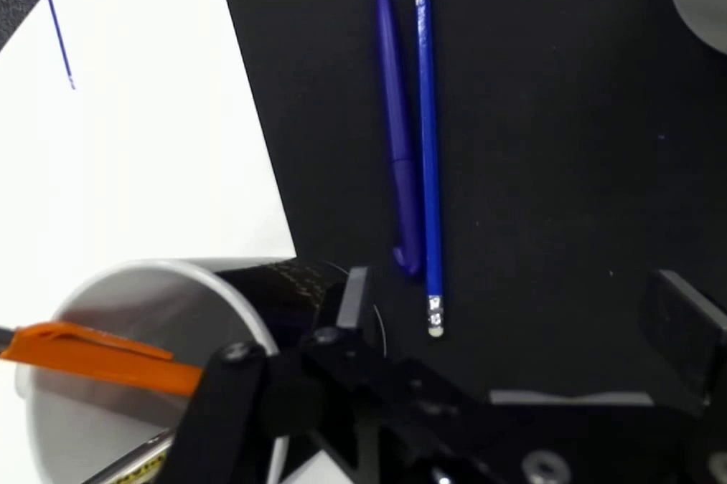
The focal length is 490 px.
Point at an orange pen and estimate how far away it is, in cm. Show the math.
Location: (108, 358)
Edges: (73, 374), (83, 325)
Size in the image = sqrt((83 - 73)**2 + (374 - 325)**2) = 50 px
Physical size ~ 1.5 cm
Distance from the camera = focal length * physical size / size in the image = 490 * 1.5 / 50 = 14.7 cm
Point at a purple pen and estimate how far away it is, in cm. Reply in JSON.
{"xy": [399, 133], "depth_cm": 22.7}
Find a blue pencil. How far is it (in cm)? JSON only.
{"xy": [428, 154], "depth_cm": 22.6}
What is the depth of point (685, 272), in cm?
20.4
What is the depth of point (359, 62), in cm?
24.1
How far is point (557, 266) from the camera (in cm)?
21.5
